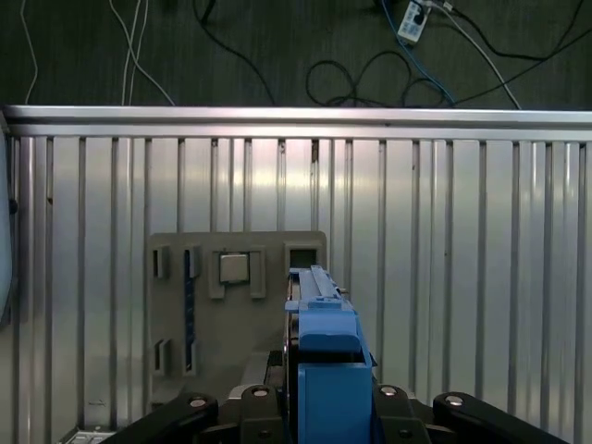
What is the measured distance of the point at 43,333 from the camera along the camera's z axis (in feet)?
1.441

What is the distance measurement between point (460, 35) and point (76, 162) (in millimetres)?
1322

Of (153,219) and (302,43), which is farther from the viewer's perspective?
(302,43)

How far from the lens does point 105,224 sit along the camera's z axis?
1.438 ft

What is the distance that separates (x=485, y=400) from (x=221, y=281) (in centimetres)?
34.5

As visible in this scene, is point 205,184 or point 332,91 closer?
point 205,184

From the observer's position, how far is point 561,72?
4.193ft

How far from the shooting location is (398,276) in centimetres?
43.6

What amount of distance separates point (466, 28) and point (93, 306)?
4.684ft

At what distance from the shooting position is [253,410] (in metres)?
0.101

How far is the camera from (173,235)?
0.430 meters

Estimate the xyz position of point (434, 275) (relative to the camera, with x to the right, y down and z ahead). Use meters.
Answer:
(0.168, 0.058, 0.437)

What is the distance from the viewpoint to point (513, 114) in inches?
17.01

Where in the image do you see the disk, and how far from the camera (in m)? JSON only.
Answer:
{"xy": [324, 334], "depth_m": 0.111}

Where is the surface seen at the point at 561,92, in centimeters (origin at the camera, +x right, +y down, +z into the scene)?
(94.0, -47.3, 127.7)

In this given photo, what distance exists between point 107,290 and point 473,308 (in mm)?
438

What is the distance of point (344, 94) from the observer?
1265 millimetres
